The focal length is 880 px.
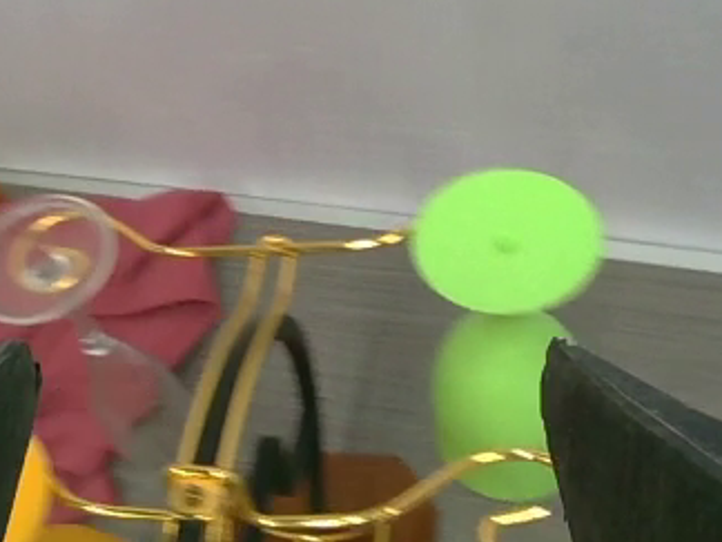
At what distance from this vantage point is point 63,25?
0.628 m

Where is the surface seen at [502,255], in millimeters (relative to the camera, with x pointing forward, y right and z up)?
(355, 56, 6)

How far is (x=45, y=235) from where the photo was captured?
0.399 meters

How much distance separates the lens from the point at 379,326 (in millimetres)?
646

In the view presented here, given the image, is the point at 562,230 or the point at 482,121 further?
the point at 482,121

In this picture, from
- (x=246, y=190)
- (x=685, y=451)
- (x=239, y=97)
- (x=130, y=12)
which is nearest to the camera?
(x=685, y=451)

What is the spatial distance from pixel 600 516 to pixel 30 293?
320 mm

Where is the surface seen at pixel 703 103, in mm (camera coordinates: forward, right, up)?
(553, 210, 103)

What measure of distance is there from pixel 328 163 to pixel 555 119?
0.601ft

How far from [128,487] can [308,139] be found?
28.7 cm

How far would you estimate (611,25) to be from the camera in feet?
1.711

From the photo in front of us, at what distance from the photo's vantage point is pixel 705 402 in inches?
23.11

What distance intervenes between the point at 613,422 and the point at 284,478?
11.50 inches

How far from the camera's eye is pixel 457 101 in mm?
601

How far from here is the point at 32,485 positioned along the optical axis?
311mm

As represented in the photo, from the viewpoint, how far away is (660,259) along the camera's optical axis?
653mm

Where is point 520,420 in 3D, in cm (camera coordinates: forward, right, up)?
(41.1, 7.3, -6.9)

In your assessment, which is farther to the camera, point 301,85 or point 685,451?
point 301,85

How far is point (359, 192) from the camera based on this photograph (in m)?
0.708

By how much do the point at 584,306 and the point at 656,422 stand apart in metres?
0.543

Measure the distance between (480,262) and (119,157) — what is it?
0.478m

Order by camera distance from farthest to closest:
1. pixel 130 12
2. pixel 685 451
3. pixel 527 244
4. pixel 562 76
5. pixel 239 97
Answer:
pixel 239 97 > pixel 130 12 > pixel 562 76 > pixel 527 244 > pixel 685 451
